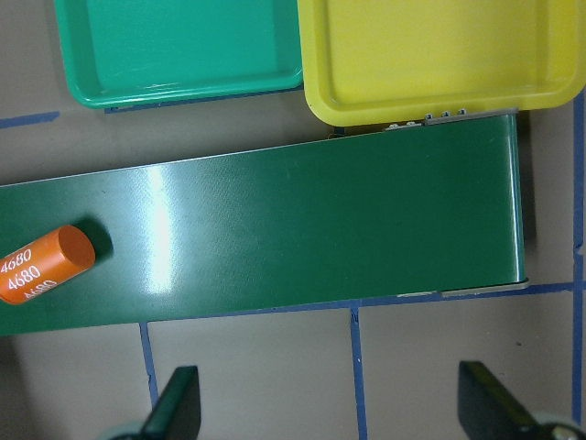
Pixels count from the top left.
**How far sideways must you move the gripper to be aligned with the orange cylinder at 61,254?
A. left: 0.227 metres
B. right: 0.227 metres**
A

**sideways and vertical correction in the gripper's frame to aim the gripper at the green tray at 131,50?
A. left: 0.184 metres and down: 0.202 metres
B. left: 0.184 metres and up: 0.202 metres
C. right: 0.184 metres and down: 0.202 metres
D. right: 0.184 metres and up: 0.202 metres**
B

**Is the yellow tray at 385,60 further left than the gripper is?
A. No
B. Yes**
A

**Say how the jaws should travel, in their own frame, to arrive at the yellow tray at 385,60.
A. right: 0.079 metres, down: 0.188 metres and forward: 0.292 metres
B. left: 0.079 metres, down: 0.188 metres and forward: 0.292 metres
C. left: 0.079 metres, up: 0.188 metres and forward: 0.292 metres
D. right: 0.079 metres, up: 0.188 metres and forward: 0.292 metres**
D

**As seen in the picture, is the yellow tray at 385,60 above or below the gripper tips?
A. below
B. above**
B

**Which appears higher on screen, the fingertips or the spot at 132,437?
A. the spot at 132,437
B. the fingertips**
B

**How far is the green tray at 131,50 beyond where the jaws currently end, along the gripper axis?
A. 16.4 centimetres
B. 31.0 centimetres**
B

